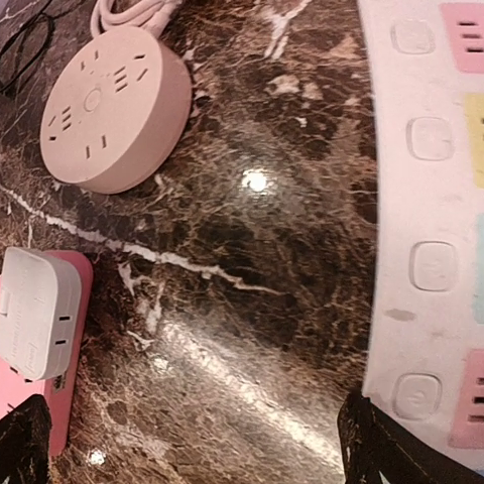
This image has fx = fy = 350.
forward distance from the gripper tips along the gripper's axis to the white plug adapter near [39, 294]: 7 centimetres
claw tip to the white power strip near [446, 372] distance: 8 centimetres
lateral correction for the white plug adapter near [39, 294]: Left
